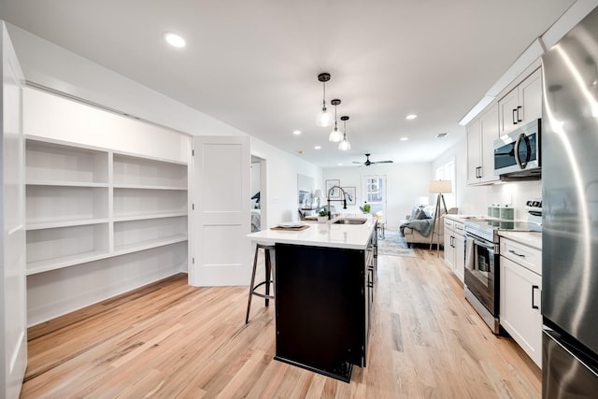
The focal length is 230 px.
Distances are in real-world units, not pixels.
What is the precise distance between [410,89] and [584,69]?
6.59ft

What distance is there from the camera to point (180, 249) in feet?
12.6

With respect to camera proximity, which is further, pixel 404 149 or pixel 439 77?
pixel 404 149

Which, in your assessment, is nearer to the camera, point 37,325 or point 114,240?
point 37,325

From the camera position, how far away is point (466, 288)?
271cm

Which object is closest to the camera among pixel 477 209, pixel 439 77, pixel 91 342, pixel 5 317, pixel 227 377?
pixel 5 317

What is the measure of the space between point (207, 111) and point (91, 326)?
279 cm

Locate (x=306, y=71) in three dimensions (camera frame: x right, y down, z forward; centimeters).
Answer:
(8, -124, 222)

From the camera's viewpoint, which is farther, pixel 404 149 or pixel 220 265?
pixel 404 149

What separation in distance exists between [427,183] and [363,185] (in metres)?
2.28

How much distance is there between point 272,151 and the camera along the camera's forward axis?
17.8 feet

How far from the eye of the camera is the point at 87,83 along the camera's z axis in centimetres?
206

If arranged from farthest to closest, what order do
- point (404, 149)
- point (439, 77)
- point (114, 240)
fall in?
point (404, 149) > point (114, 240) > point (439, 77)

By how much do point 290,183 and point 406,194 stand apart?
15.8 feet

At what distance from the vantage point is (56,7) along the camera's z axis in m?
1.50

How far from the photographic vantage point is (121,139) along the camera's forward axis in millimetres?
2971

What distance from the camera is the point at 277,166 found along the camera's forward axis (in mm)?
5691

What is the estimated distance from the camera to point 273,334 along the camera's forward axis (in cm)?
208

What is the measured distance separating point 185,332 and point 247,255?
1.20 meters

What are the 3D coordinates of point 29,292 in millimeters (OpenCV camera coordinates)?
(-2612, 905, 2230)

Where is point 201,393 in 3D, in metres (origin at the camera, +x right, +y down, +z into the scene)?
(-0.62, 1.23, 1.45)

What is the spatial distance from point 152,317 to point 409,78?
3.62 metres

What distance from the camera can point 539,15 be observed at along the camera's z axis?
60.6 inches
